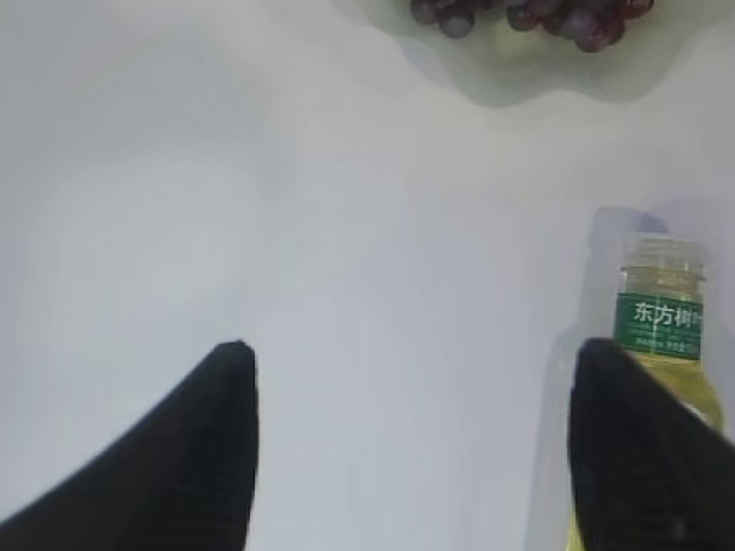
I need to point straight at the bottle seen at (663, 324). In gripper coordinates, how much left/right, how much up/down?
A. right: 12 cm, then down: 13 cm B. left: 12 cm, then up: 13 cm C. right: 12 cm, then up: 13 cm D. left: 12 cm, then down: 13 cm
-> A
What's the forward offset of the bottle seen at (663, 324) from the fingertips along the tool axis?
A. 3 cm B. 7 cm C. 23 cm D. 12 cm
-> C
